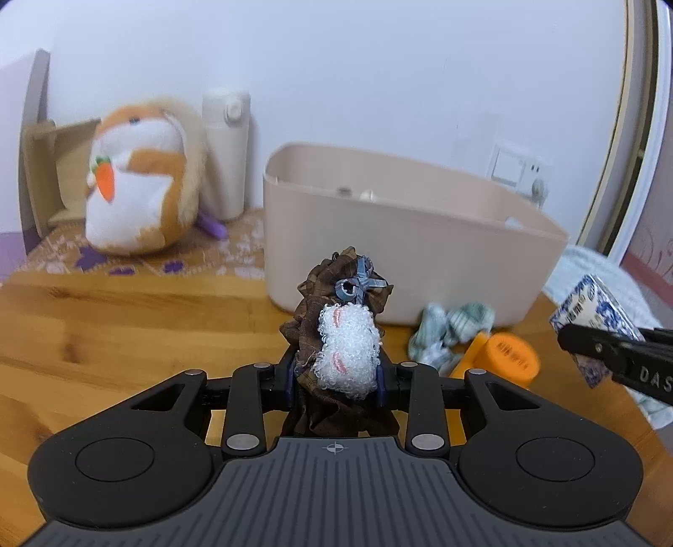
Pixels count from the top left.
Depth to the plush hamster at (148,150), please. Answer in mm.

Estimated at 256 millimetres.

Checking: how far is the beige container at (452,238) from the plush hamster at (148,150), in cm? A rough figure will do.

Around 29 centimetres, point to point.

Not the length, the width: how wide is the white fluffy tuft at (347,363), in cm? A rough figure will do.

Probably around 2 centimetres.

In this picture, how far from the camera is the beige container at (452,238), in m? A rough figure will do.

Roughly 0.22 metres from the viewpoint.

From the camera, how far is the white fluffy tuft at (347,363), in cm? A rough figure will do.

Depth: 11 centimetres.

